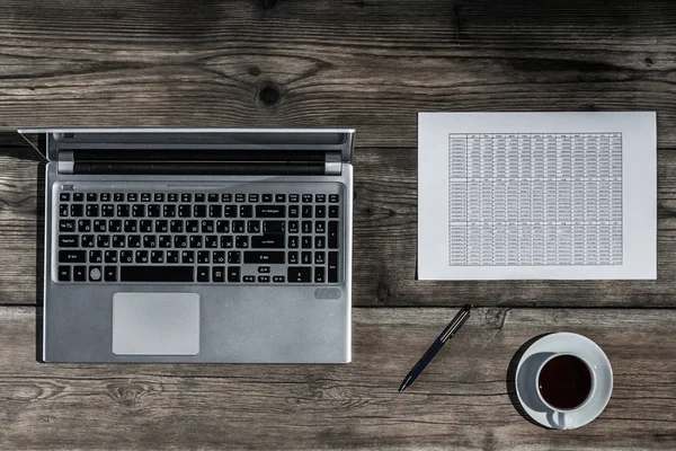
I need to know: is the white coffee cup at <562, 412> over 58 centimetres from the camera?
yes
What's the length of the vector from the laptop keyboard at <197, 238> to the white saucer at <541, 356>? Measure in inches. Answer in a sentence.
The vector from the laptop keyboard at <197, 238> to the white saucer at <541, 356> has a length of 17.6 inches.
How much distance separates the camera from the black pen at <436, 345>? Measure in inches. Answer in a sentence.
The black pen at <436, 345> is at a depth of 52.5 inches.
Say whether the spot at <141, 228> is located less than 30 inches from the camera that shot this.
no
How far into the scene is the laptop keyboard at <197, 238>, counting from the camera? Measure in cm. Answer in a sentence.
From where the picture was taken, the laptop keyboard at <197, 238> is about 130.7 centimetres away.
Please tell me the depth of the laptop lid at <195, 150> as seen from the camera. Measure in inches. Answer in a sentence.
In this image, the depth of the laptop lid at <195, 150> is roughly 51.2 inches.
